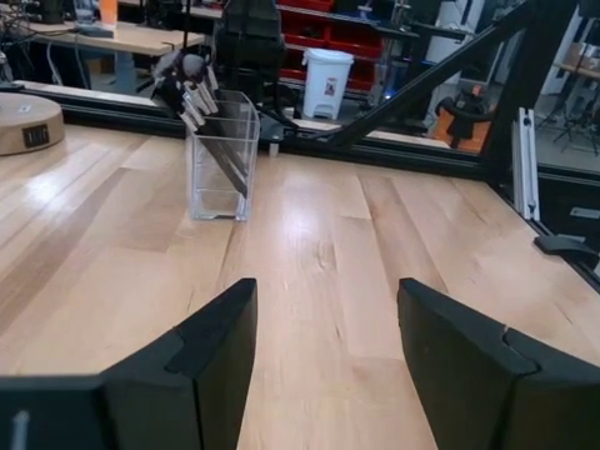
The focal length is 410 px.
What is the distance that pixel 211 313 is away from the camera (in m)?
0.08

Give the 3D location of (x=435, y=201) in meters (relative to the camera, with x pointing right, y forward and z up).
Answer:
(0.163, 0.492, 0.028)

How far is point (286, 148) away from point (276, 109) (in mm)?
62

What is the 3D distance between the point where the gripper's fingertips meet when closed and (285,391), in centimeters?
13.6

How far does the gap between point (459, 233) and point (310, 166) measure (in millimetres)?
202

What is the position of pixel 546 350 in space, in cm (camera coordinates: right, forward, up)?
(4.1, 6.7, -2.1)

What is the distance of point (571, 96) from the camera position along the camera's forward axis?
3.95 meters

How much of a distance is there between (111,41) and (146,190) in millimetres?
1461

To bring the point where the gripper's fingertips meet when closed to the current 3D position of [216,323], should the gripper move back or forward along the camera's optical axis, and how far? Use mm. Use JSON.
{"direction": "back", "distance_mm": 32}

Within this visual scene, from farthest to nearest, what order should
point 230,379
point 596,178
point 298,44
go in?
point 298,44
point 596,178
point 230,379

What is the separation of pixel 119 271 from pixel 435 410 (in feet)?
0.85

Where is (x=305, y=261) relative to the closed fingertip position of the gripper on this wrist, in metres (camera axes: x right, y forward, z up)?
(-0.004, 0.227, -0.011)

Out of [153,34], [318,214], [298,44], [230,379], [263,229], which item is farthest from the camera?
[298,44]

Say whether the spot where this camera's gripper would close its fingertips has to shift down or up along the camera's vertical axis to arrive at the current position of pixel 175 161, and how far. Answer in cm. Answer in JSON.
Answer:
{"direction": "up", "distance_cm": 9.4}

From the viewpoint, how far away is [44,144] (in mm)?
449

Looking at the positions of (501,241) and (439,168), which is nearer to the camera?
(501,241)

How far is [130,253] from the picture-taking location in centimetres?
30.9

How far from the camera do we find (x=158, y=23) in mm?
2281

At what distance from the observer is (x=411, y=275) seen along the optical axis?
0.34 meters

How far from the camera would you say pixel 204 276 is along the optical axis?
29.9 cm

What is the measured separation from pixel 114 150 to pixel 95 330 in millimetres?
300

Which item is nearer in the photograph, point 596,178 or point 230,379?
point 230,379

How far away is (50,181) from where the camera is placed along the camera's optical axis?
388 mm

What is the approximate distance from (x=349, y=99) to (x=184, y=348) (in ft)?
12.70

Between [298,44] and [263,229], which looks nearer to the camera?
[263,229]

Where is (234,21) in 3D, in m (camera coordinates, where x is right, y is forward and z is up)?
(-0.076, 0.464, 0.234)

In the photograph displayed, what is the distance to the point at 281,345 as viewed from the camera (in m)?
0.25
